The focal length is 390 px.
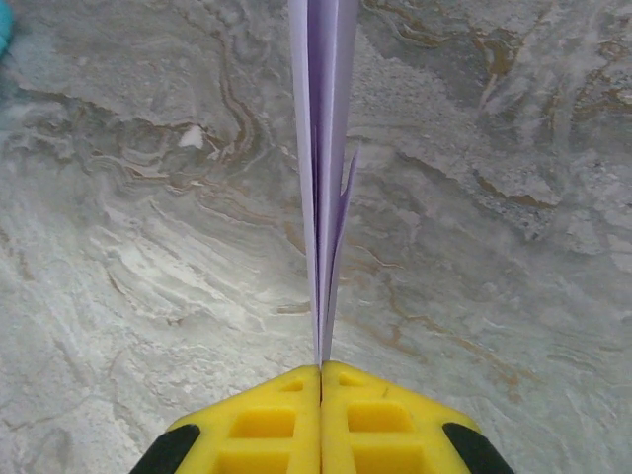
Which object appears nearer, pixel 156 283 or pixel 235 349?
pixel 235 349

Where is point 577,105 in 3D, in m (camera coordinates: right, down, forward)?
(0.125, -0.064, 0.184)

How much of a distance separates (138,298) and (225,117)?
135mm

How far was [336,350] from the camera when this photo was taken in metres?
0.190

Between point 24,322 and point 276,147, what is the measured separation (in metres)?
0.226

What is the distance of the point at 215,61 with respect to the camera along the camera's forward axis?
11.32 inches

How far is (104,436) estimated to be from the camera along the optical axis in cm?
22.5

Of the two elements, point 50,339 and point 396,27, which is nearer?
point 396,27

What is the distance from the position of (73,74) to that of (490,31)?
35.4cm

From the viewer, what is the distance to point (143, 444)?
21.4 centimetres

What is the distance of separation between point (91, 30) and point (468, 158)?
0.375 m

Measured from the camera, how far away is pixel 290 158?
235 millimetres

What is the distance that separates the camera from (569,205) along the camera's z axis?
17.2cm

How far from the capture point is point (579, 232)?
168 millimetres

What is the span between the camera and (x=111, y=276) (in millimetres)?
262

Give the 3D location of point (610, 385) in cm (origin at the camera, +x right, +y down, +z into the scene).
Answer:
(11.4, 5.8, 14.9)

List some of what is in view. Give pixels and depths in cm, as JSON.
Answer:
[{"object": "folded layers", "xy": [320, 148], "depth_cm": 9.1}]

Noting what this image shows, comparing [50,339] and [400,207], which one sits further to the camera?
[50,339]
